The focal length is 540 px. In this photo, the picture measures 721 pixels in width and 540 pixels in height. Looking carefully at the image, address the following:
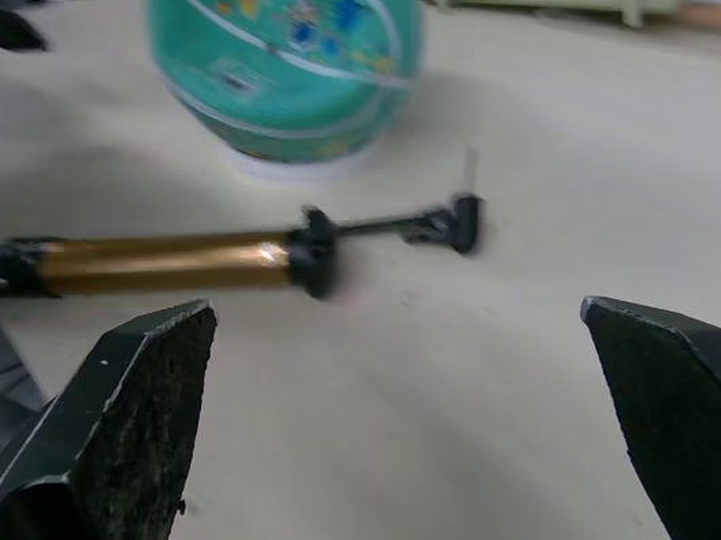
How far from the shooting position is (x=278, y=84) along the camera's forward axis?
0.313 metres

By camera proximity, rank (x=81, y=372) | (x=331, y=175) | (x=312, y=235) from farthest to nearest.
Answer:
(x=331, y=175) > (x=312, y=235) > (x=81, y=372)

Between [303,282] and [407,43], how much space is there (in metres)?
0.154

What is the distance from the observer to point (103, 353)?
69mm

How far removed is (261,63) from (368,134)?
7.8 cm

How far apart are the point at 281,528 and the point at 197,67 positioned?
0.897 feet

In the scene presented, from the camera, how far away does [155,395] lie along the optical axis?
0.236 ft

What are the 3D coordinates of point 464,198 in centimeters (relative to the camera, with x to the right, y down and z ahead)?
(5.7, -3.9, 29.5)

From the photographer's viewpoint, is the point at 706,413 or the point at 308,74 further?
the point at 308,74

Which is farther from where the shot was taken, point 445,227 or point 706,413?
point 445,227

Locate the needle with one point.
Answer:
[468,166]

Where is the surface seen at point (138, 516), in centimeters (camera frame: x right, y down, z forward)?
(-2.8, 3.1, 6.6)

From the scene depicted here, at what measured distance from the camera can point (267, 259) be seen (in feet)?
0.862

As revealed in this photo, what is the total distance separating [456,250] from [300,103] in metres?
0.121

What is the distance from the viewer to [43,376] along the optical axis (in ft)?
0.811

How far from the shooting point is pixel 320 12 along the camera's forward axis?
1.003 ft

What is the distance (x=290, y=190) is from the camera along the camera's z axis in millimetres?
351

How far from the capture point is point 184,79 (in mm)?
327
